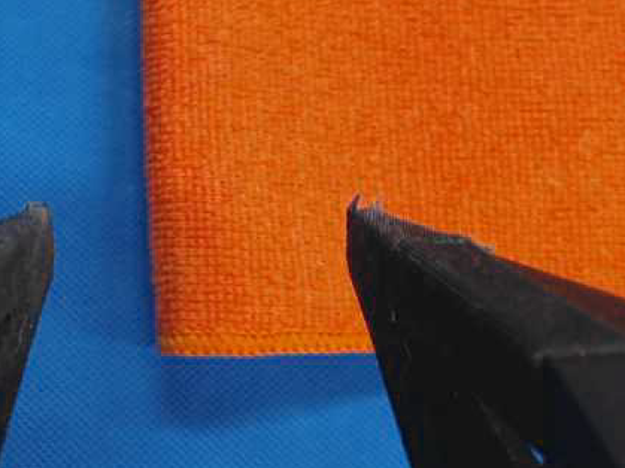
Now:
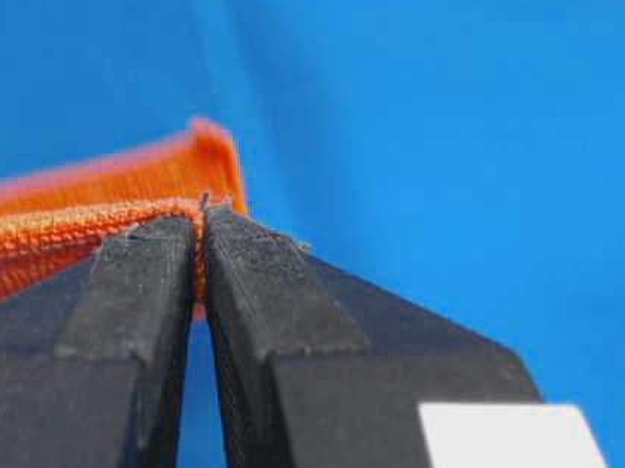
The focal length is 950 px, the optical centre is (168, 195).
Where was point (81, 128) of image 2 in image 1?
out of view
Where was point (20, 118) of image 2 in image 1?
out of view
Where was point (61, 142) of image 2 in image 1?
out of view
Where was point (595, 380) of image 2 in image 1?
out of view
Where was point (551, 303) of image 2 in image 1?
out of view
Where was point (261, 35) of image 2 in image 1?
out of view
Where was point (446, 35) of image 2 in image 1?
out of view
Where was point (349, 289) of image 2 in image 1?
on the gripper
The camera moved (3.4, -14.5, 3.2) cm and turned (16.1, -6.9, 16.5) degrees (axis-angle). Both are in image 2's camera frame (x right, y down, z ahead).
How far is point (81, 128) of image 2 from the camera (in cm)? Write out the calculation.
Match in image 1: out of view, so can't triangulate
Depth by eye ≈ 27.6 cm
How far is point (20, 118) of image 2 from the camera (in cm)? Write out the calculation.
Match in image 1: out of view, so can't triangulate
Depth by eye ≈ 28.0 cm
